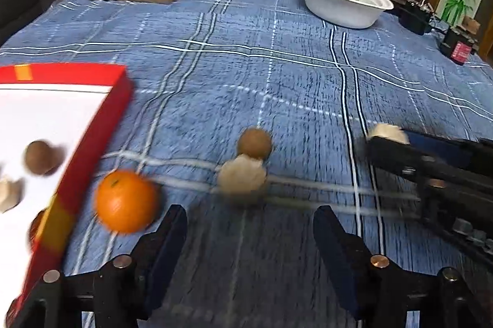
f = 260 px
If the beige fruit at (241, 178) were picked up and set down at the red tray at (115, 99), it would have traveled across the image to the left.
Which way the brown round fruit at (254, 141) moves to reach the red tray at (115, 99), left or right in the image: left.
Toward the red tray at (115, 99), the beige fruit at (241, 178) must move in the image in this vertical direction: up.
